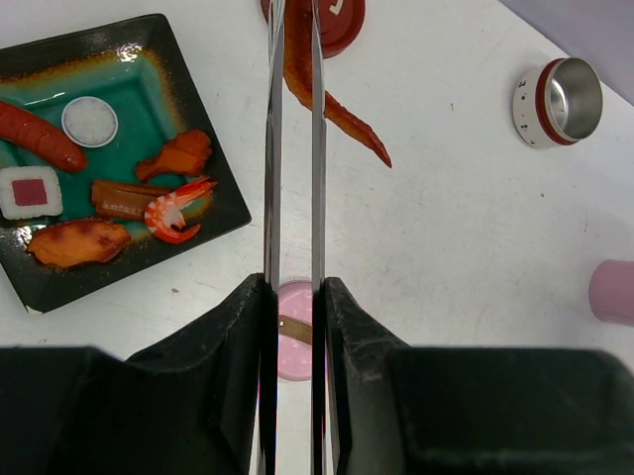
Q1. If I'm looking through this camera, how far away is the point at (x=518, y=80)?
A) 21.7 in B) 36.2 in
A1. A

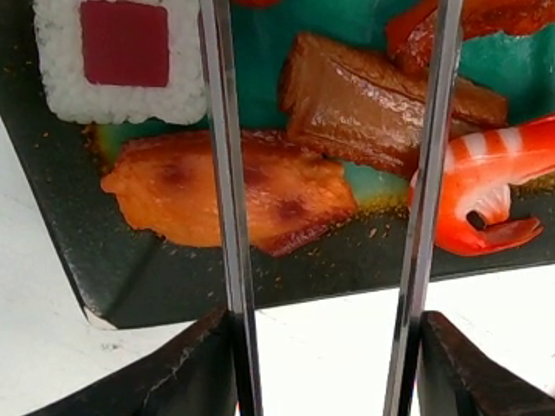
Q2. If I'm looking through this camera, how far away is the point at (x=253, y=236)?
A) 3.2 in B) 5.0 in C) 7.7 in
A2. C

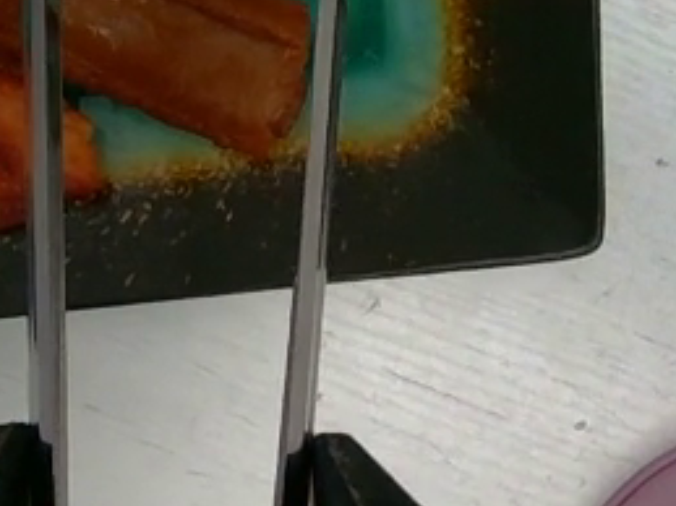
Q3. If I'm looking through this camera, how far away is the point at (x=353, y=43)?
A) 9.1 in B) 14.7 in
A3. A

